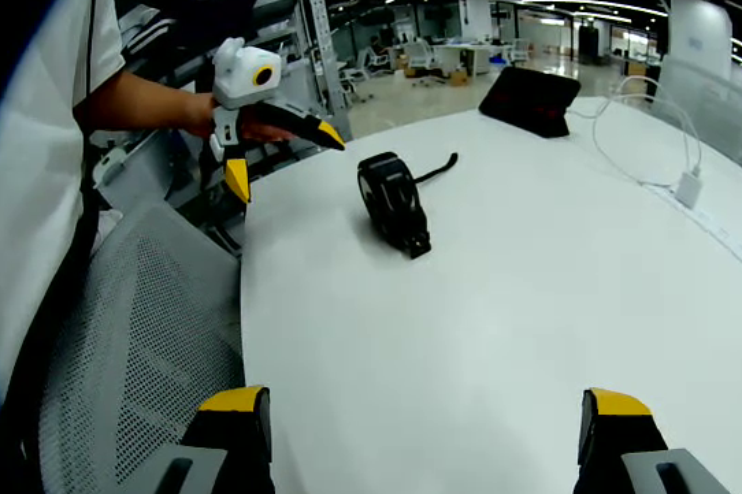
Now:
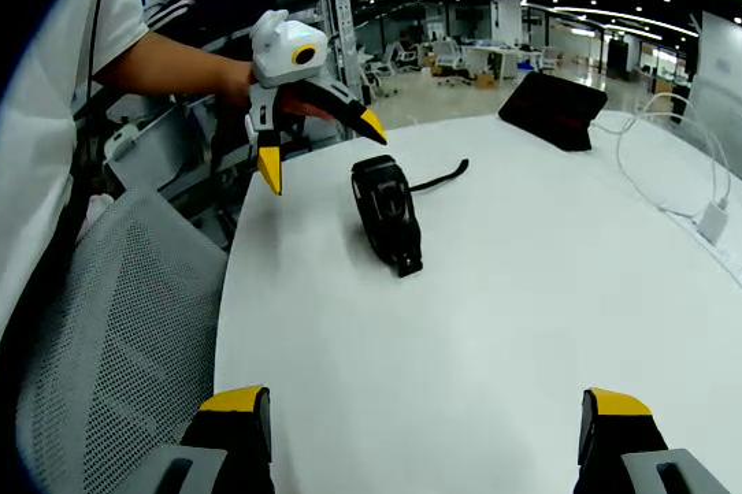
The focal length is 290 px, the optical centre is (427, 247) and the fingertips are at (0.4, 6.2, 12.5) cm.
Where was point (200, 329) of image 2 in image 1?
[221, 334]
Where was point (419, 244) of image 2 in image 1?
[426, 228]
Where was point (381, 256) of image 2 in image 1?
[392, 243]
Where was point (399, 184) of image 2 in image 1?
[404, 175]
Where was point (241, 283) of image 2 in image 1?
[259, 285]
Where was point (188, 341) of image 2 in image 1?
[210, 348]
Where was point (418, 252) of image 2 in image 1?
[426, 235]
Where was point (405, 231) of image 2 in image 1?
[413, 218]
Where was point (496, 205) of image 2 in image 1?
[488, 191]
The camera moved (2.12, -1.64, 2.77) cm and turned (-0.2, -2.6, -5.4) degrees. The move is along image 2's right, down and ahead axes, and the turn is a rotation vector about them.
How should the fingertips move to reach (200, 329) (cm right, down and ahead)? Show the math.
Match in image 1: (221, 334)
Lens distortion: too large to triangulate
Depth ~ 22.2 cm
Right of the camera ~ -23.3 cm
Down from the camera ~ 8.3 cm
From the fingertips = (right, down, depth) - fingertips = (-23.3, 8.3, 22.2) - (0.4, 6.2, 12.5) = (-23.7, 2.1, 9.7) cm
Between the fingers? no
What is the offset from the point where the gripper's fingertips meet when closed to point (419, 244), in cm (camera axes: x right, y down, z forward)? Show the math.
Match in image 1: (426, 228)
Lens distortion: small
Without the rotation = (426, 228) rotated by (0.2, 2.6, 5.4) degrees = (441, 228)
Shift in x = 441 - 419 = 22 px
Pixels from centre = 441 - 427 = 14 px
Depth = (focal length * move right - pixels from centre * move ahead) / shift = (290 * 2.12 - 14 * 2.77) / 22 = (614.8 - 38.78) / 22 = 576.02 / 22 = 26.2 cm
Right of the camera = (x - centre x) * depth / focal length = (419 - 427) * 26.2 / 290 = -0.7 cm
Down from the camera = (y - centre y) * depth / focal length = (244 - 247) * 26.2 / 290 = -0.3 cm
From the fingertips = (right, down, depth) - fingertips = (-0.7, -0.3, 26.2) - (0.4, 6.2, 12.5) = (-1.1, -6.5, 13.7) cm
Between the fingers? no
